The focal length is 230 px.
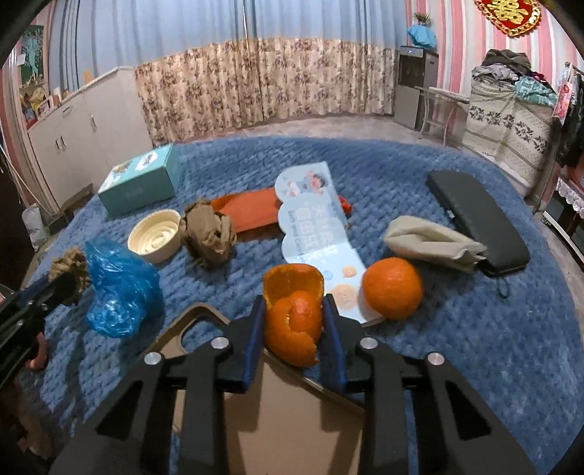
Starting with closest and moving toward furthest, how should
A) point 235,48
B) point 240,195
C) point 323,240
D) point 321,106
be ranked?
point 323,240 → point 240,195 → point 235,48 → point 321,106

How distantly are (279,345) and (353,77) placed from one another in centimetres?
274.6

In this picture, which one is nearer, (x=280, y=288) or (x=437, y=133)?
(x=280, y=288)

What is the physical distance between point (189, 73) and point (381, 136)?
73.74 inches

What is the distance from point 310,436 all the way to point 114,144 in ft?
5.999

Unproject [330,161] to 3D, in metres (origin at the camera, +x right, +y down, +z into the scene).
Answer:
(0.048, -0.096, 0.275)

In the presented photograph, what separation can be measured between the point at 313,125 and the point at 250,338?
2.330m

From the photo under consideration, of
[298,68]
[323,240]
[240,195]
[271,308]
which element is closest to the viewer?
[271,308]

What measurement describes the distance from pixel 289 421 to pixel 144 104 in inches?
93.15

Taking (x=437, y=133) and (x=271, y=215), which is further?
(x=437, y=133)

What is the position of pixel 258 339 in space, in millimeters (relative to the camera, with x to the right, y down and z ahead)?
(-14, 42, 87)

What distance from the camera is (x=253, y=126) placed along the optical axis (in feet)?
6.935

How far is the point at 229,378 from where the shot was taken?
2.34 inches

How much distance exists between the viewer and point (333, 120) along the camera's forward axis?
2.217 metres

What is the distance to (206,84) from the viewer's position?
5.392ft

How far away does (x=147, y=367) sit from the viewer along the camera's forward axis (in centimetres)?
5.4

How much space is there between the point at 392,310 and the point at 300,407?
7.6 centimetres

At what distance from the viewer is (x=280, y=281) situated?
12.3 centimetres

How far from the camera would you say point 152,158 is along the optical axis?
0.792 feet

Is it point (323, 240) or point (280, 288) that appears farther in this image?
point (323, 240)

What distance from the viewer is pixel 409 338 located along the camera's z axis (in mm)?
118

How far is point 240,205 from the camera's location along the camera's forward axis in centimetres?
21.3

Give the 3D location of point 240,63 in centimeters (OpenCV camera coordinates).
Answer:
(-46.9, -159.2, 160.7)
